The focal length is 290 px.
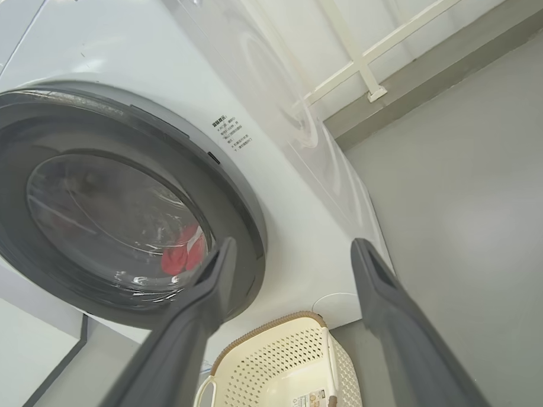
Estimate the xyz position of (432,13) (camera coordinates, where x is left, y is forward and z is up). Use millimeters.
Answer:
(-581, 1050, 690)

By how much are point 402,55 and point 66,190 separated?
4.290 ft

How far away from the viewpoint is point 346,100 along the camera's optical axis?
4.356 feet

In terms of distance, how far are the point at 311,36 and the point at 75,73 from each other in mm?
1079

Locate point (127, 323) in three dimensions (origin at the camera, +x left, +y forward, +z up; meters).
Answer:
(0.297, 0.591, -0.247)

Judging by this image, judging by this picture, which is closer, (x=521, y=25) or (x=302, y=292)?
(x=302, y=292)

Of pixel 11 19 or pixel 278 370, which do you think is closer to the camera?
pixel 11 19

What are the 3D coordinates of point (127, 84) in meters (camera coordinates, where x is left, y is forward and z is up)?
(0.171, 0.356, 0.141)

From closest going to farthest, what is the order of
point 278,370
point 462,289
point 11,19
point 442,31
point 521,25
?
point 11,19, point 462,289, point 278,370, point 521,25, point 442,31

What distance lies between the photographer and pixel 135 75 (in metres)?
0.350

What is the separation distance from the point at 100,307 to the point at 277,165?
470mm

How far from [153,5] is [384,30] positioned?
1.137 metres

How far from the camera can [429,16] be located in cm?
105.6

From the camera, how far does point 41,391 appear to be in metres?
1.539

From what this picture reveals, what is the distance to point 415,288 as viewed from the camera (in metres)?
0.583

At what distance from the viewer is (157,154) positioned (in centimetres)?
35.4

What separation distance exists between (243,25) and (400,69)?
0.944 meters

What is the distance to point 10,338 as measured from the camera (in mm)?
1459

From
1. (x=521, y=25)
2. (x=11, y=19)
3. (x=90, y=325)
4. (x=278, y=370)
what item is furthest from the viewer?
(x=90, y=325)

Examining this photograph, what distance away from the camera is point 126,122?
0.329 metres

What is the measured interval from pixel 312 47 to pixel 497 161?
2.831ft

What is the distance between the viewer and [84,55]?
34.2 cm

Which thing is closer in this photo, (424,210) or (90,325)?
(424,210)
